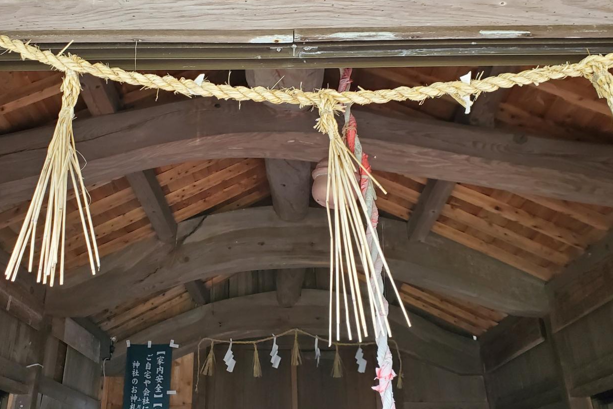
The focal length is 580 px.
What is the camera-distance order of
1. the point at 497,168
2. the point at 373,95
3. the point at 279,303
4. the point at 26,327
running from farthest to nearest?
the point at 279,303 → the point at 26,327 → the point at 497,168 → the point at 373,95

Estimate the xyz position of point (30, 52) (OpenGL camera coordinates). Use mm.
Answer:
(-594, 327, -1207)

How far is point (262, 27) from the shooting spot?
52.0 inches

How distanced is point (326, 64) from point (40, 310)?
329cm

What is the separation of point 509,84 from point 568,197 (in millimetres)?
1779

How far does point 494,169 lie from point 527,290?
1.68 m

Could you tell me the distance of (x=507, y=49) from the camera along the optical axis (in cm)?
141

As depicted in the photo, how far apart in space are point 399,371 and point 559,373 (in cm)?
188

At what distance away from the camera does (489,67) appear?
107 inches

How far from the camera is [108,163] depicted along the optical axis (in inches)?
104

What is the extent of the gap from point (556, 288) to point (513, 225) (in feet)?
1.88

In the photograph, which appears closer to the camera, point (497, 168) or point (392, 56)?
point (392, 56)

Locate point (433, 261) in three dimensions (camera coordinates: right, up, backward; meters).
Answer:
(0.85, -0.38, -4.02)

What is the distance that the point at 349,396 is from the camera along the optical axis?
221 inches

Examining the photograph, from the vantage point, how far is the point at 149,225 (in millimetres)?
4047

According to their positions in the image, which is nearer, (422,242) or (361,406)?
(422,242)

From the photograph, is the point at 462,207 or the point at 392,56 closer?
the point at 392,56

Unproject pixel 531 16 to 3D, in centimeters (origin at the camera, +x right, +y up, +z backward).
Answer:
(51, 43, -134)

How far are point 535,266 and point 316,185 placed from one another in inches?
77.2

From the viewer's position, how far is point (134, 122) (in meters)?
2.73

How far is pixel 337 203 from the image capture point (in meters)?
1.21

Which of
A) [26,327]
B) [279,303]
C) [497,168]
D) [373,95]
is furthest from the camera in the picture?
[279,303]

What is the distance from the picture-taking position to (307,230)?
410 cm
